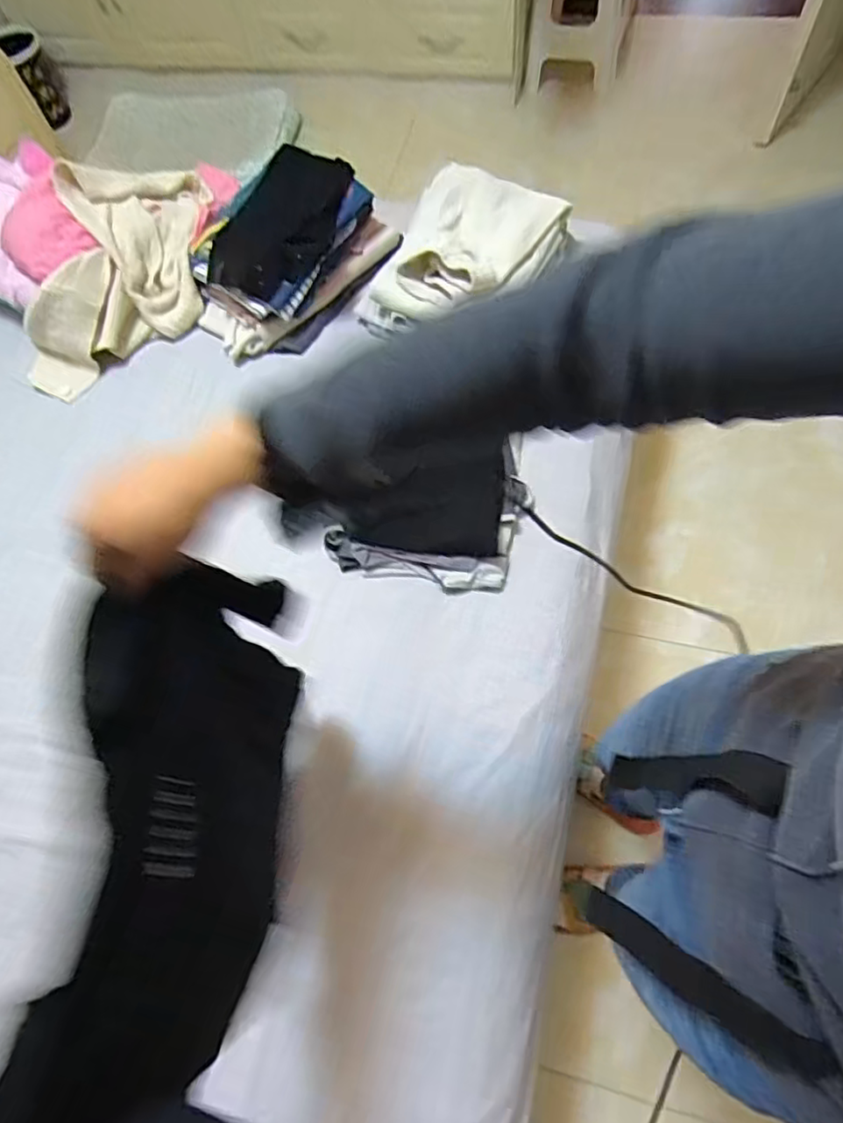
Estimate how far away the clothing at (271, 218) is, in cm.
112.2
